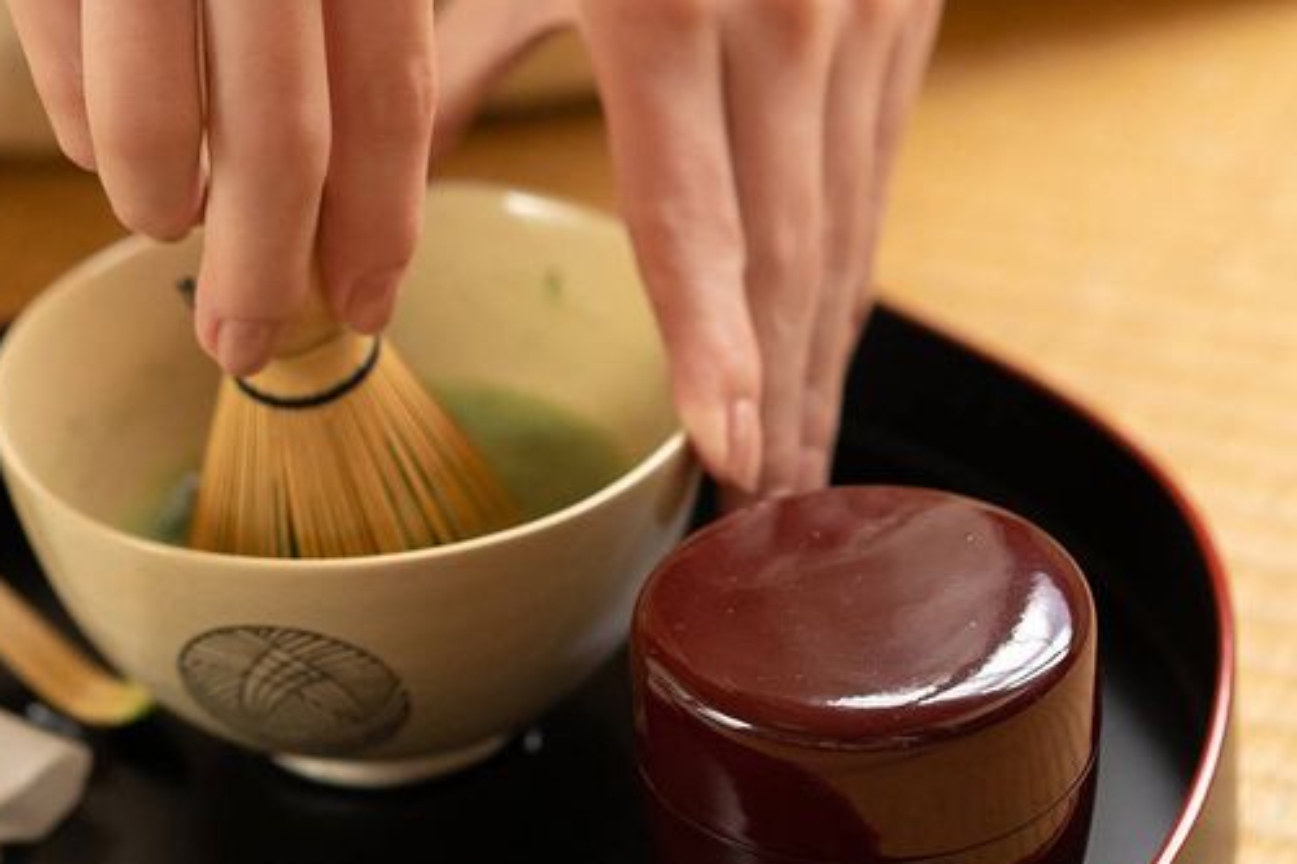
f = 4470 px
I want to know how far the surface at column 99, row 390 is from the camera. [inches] 33.3 inches.
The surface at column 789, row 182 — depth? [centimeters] 83.7 centimeters.
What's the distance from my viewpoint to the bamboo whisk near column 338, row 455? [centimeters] 79.0 centimeters.
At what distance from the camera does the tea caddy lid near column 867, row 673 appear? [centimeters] 71.4 centimeters.
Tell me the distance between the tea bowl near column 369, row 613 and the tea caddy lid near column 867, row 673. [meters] 0.092 meters.
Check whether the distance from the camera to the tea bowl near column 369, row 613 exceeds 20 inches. Yes.
